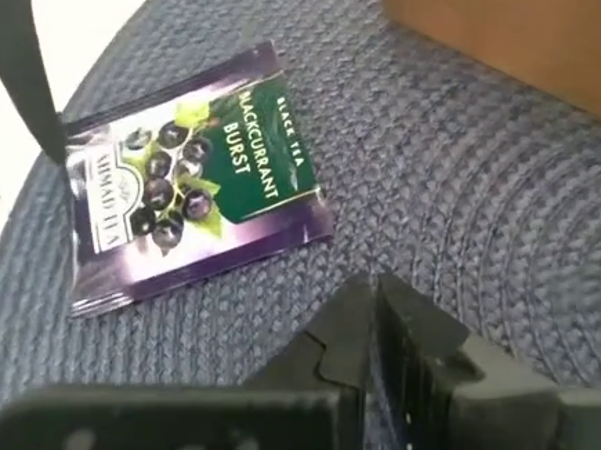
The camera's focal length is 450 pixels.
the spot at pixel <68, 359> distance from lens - 5.1 inches.
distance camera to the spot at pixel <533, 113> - 4.6 inches.
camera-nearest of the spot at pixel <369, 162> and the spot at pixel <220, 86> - The spot at pixel <369, 162>.
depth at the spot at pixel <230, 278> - 4.9 inches.
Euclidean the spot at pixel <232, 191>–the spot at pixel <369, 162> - 1.6 inches.
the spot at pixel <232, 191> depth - 5.2 inches.
